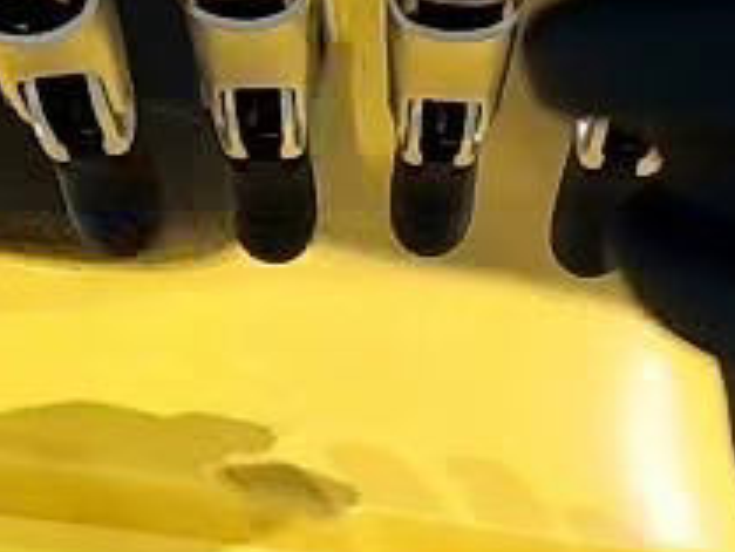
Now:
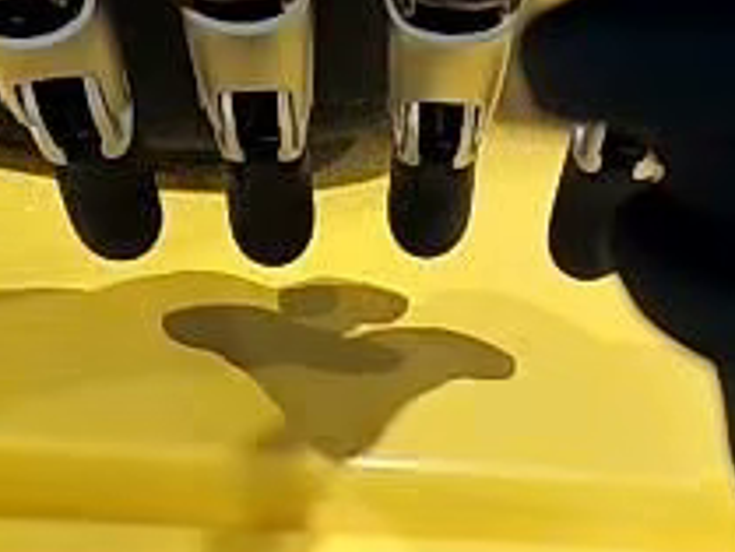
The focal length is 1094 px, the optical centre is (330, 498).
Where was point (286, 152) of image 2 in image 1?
on the gripper
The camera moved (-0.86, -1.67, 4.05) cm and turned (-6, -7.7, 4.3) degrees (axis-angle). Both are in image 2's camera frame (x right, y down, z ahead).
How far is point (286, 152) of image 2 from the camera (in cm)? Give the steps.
Same point in image 1: it moves with the camera, so can't triangulate
Depth by eye ≈ 14.9 cm
